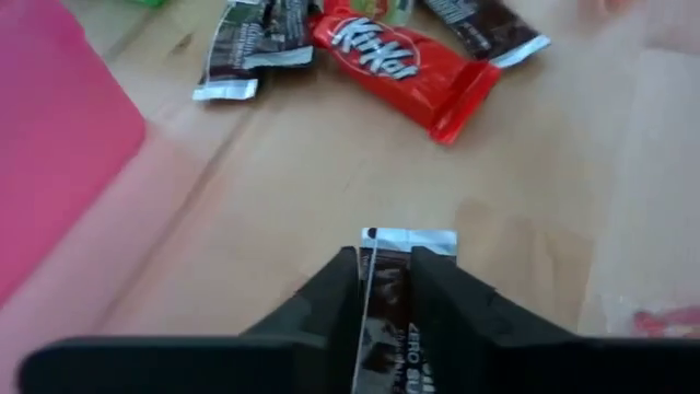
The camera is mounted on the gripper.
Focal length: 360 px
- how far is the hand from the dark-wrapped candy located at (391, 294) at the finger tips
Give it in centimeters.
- about 1.7 centimeters
